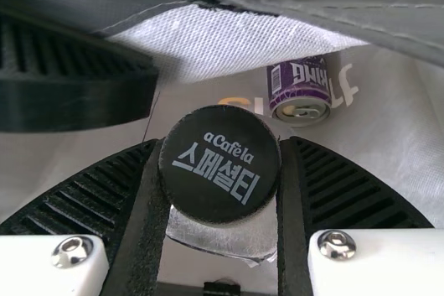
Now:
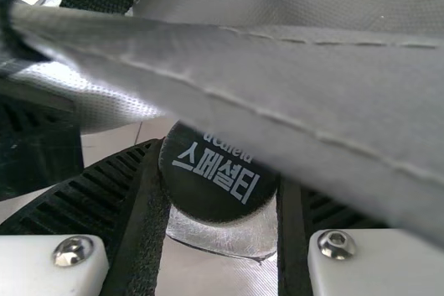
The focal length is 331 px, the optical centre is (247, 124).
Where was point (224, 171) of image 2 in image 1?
moved
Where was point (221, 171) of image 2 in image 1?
moved
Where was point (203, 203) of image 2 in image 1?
on the gripper
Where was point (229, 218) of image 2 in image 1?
on the gripper
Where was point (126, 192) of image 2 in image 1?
on the gripper
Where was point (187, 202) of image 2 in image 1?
on the gripper
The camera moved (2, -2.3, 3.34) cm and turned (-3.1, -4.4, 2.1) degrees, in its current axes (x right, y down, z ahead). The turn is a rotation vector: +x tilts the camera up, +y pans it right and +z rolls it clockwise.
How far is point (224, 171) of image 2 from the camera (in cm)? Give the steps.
Match in image 1: it moved, so can't triangulate
Depth ≈ 9.9 cm
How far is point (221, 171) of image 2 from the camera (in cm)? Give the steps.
Match in image 1: it moved, so can't triangulate
Depth ≈ 9.9 cm
